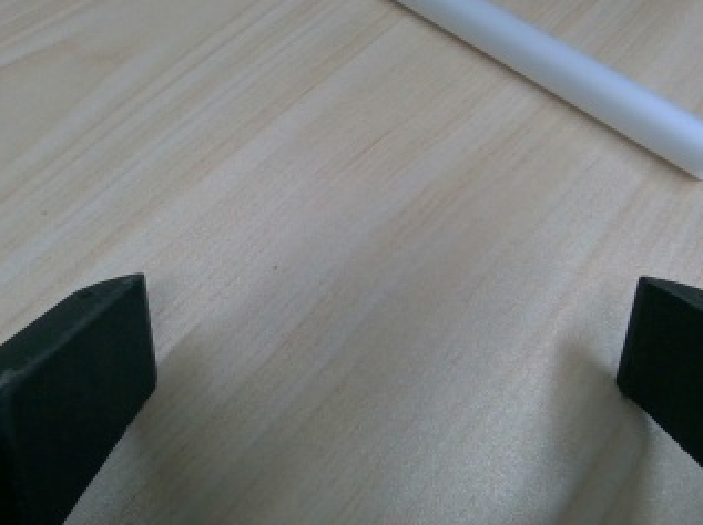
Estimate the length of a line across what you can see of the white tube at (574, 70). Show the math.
Actual size ≈ 1.1 cm
Endpoints: (561, 96), (583, 56)
Size in the image = √((583 − 561)² + (96 − 56)²) = 46 px
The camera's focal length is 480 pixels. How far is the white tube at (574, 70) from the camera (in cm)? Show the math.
Distance from the camera = focal length × actual size ÷ size in the image = 480 × 1.1 ÷ 46 = 11.5 cm
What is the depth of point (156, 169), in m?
0.119
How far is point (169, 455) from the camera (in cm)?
9.0
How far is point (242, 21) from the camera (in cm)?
14.5
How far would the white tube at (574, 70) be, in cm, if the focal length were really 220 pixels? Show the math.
Distance from the camera = focal length × actual size ÷ size in the image = 220 × 1.1 ÷ 46 = 5.3 cm
